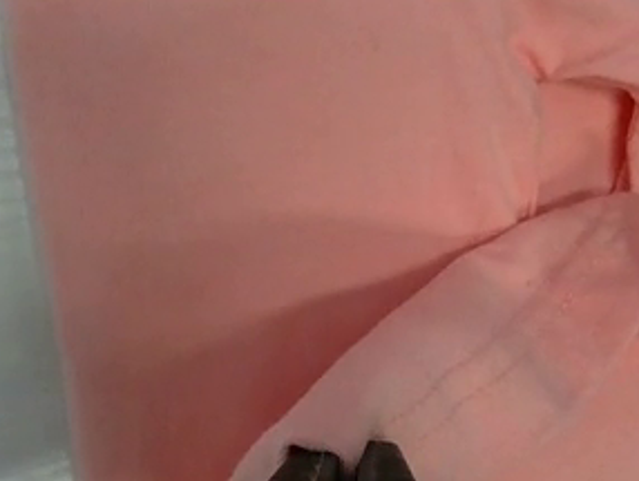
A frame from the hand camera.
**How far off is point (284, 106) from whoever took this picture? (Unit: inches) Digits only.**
7.4

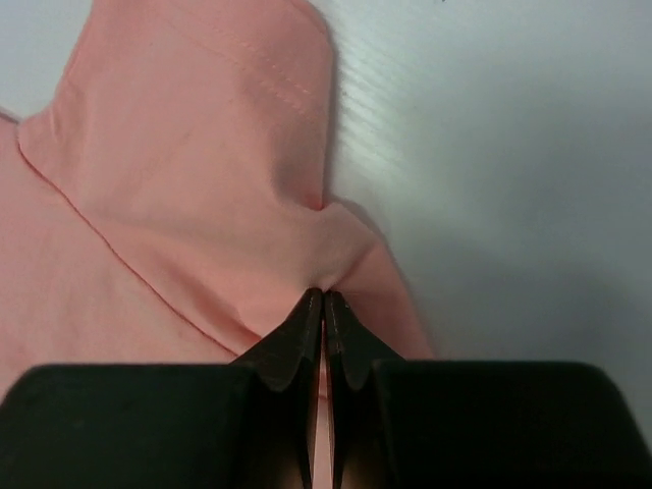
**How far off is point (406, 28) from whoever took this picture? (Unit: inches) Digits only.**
5.1

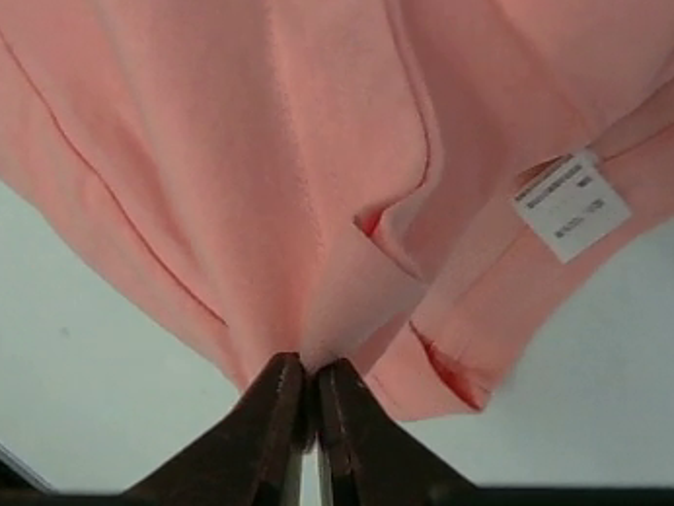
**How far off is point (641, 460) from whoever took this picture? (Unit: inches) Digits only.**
11.2

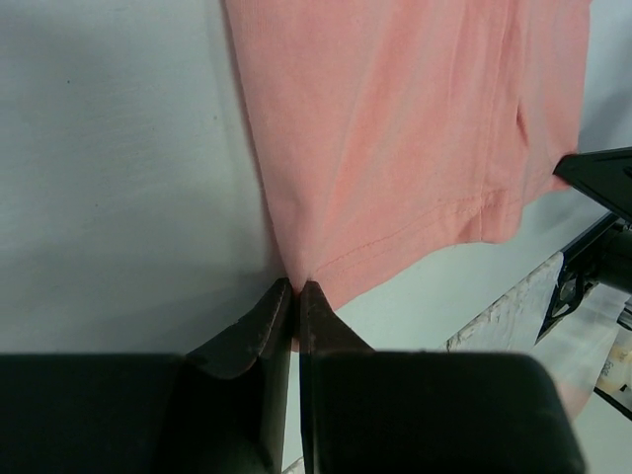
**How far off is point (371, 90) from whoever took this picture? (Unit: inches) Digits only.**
5.5

